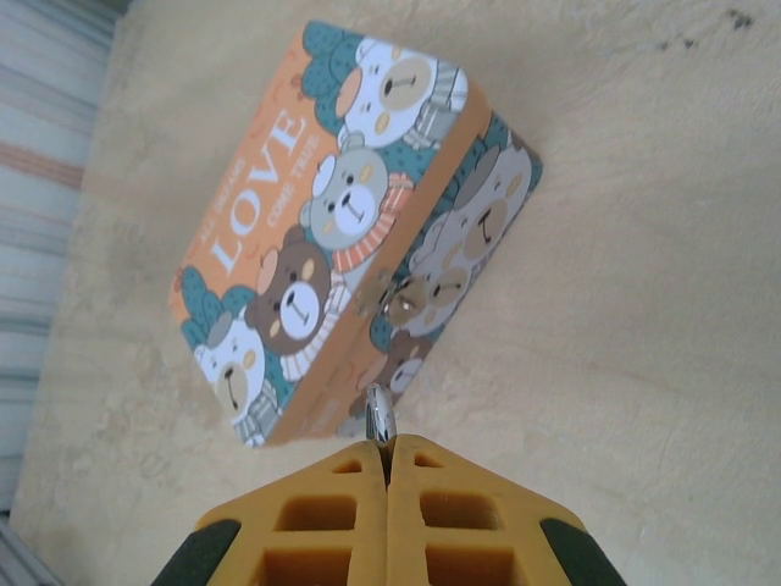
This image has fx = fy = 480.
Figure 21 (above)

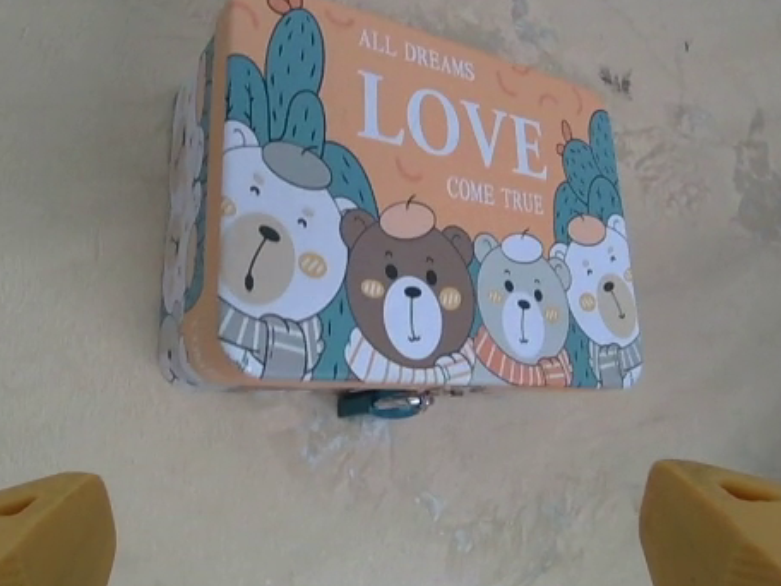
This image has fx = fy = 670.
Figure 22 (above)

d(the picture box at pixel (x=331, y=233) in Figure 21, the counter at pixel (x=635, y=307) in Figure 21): 0.123 meters
